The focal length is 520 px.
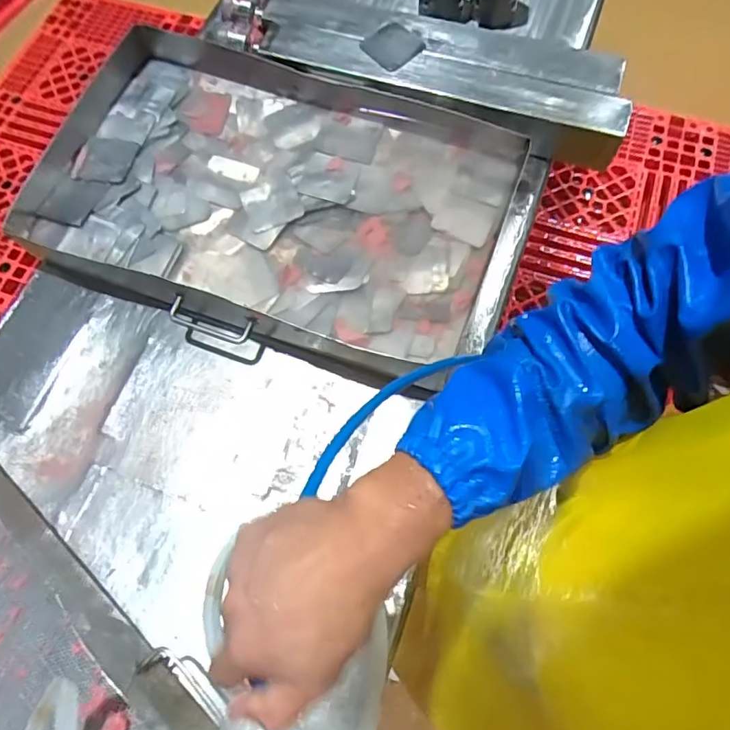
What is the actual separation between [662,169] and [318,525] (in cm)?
168.7

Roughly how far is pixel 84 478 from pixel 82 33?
5.548 feet

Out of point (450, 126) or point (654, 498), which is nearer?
point (654, 498)

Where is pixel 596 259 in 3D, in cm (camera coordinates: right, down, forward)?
(15.1, -6.9, 34.2)

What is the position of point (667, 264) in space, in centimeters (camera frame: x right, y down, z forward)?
(17.0, -5.6, 29.5)

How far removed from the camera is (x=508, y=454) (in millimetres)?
303

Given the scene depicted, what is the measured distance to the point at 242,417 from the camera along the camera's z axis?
0.733m

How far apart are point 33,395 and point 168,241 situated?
29.3 cm

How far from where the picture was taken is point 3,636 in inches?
24.33

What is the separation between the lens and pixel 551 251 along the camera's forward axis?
1465mm

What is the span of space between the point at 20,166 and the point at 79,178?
99.5 centimetres

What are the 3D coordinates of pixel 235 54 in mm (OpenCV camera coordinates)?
(-205, -493, 830)

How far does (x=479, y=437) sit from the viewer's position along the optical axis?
1.015ft

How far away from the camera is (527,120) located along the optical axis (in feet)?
2.667

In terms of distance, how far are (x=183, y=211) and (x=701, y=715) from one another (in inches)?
31.63

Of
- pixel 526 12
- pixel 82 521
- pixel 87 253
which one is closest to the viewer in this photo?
pixel 82 521

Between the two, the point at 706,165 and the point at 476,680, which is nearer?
the point at 476,680

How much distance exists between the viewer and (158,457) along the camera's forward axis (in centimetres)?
70.6

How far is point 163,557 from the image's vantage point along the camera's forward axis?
661 mm

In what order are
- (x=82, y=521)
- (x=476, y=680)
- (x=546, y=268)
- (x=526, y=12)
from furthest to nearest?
(x=546, y=268) → (x=526, y=12) → (x=82, y=521) → (x=476, y=680)

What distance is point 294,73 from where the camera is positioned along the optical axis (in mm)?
835

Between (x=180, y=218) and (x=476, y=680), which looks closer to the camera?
(x=476, y=680)

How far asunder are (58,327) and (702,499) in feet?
2.707
